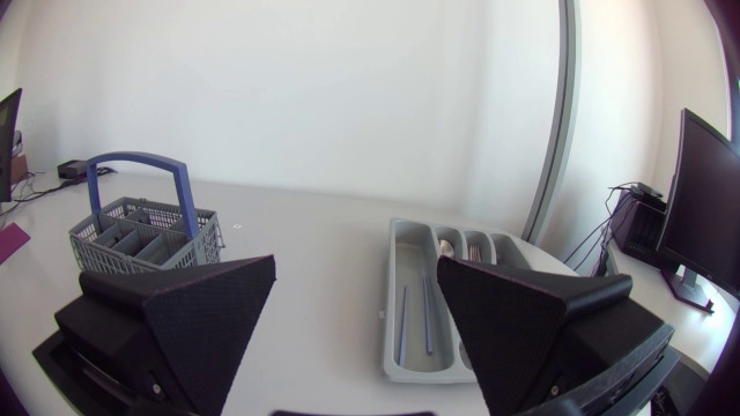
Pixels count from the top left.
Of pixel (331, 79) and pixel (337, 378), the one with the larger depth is pixel (331, 79).
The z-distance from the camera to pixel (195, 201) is 62.6 cm.
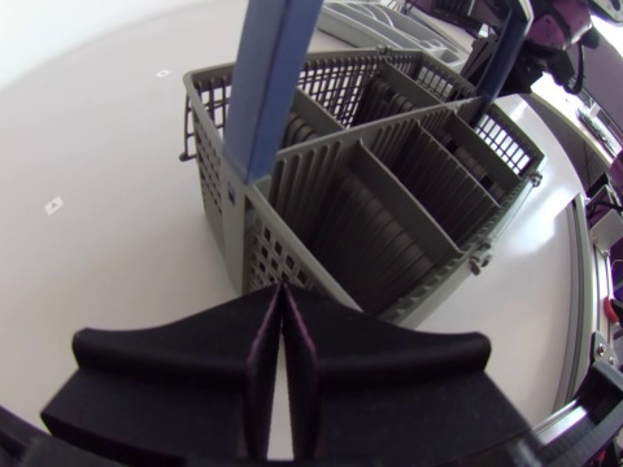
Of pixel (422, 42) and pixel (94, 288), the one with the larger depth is pixel (422, 42).
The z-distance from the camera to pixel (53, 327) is 14.1 cm.
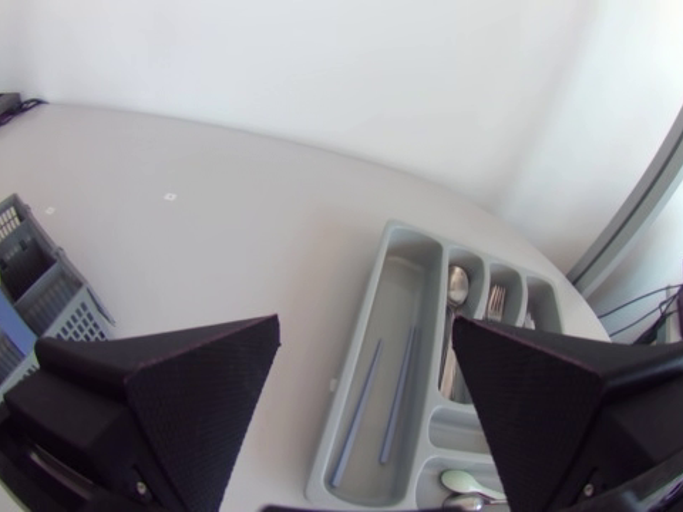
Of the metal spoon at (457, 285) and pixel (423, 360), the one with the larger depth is the metal spoon at (457, 285).
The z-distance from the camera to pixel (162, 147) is 55.0 cm.
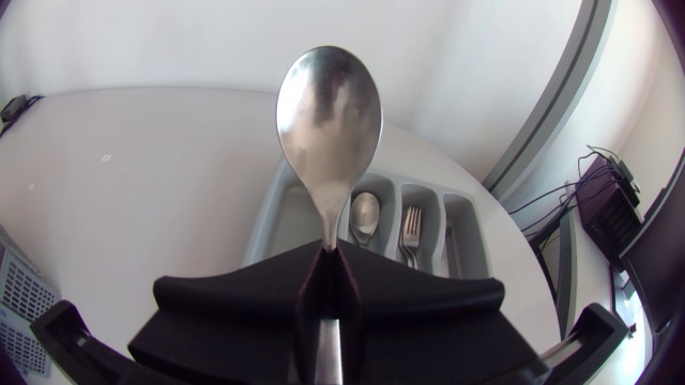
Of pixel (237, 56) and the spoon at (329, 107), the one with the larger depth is pixel (237, 56).
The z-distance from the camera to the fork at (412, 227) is 31.9 cm.
